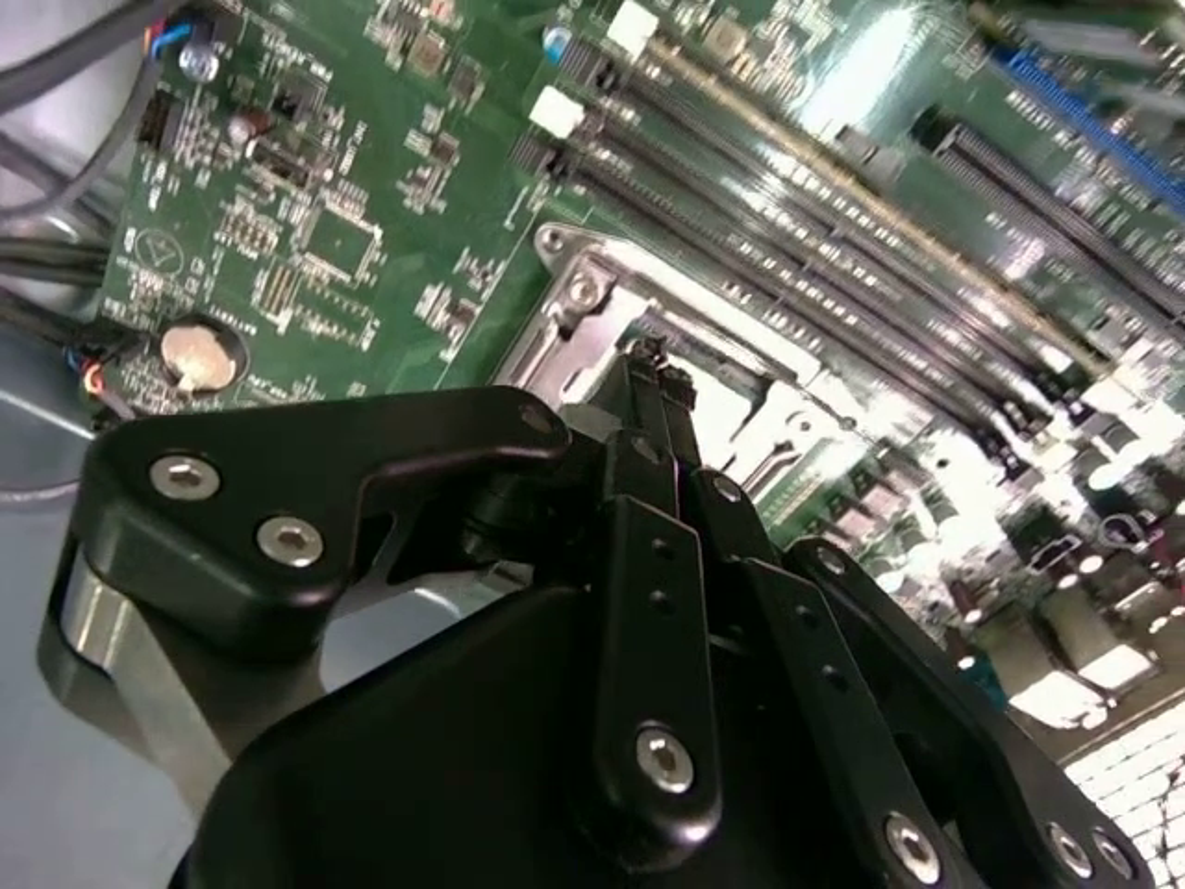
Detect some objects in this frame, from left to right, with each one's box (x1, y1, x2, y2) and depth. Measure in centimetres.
1. black cable: [0, 0, 183, 115], 13.1 cm
2. black cable: [0, 56, 161, 226], 14.0 cm
3. black cable: [0, 257, 104, 289], 20.2 cm
4. black cable: [0, 235, 109, 269], 19.9 cm
5. black cable: [0, 287, 148, 363], 19.2 cm
6. green motherboard: [102, 0, 1185, 545], 17.7 cm
7. black RAM slot: [563, 157, 996, 439], 16.7 cm
8. black RAM slot: [600, 120, 1015, 406], 18.1 cm
9. black RAM slot: [913, 109, 1185, 343], 15.3 cm
10. blue connector slot: [991, 46, 1185, 219], 15.1 cm

